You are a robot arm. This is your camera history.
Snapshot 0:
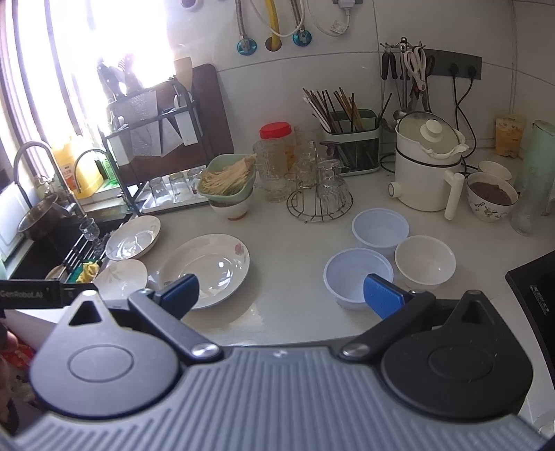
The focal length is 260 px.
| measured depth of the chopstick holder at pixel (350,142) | 685mm. |
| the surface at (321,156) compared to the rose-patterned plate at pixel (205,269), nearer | The rose-patterned plate at pixel (205,269). |
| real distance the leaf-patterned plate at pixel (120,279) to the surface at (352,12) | 963mm. |
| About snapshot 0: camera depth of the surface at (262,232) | 605mm. |
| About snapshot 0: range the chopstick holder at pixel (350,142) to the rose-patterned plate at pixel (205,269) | 507mm. |
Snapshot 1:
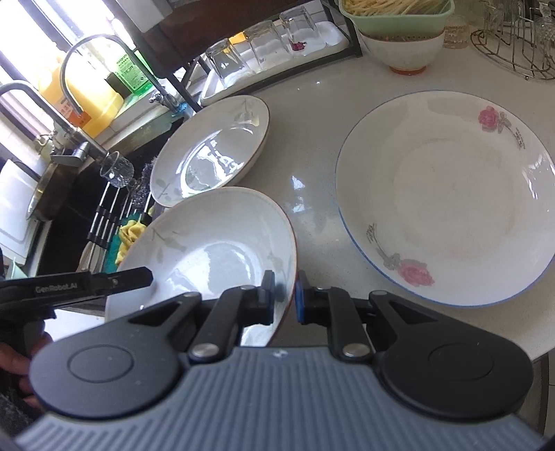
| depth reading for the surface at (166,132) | 475mm. |
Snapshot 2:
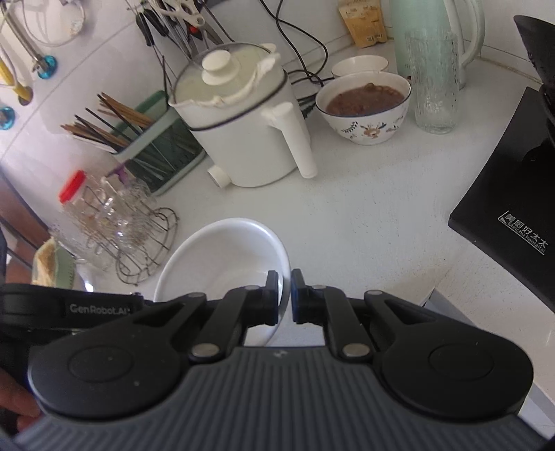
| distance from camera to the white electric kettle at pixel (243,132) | 325mm. |
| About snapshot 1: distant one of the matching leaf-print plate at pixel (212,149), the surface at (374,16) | The matching leaf-print plate at pixel (212,149). |
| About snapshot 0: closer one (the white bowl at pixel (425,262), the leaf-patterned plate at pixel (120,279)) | The white bowl. |
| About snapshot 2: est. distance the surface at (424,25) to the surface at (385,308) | 483mm. |
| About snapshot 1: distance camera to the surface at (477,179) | 175mm. |
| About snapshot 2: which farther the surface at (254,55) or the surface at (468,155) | The surface at (254,55). |
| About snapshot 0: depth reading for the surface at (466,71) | 607mm. |
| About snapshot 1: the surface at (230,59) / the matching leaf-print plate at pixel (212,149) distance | 195mm. |
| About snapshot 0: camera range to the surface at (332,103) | 692mm. |
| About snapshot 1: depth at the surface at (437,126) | 207mm. |
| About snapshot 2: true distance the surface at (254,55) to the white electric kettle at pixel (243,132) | 136mm. |
